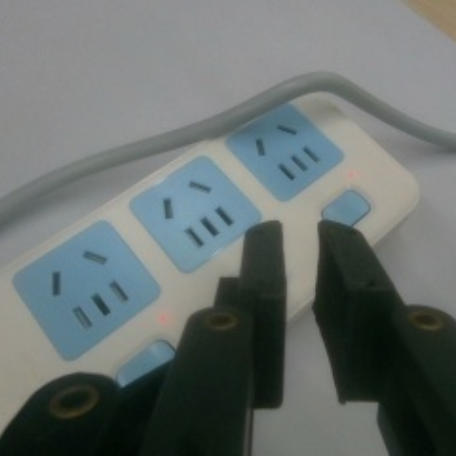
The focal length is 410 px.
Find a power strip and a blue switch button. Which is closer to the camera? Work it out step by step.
Power strip: at (84, 308), depth ≈ 12.5 cm
Blue switch button: at (348, 208), depth ≈ 14.9 cm
Depths: 12.5 < 14.9
Closer to the camera: power strip
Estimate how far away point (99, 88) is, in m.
0.196
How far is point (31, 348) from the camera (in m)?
0.119
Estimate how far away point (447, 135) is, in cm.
19.1
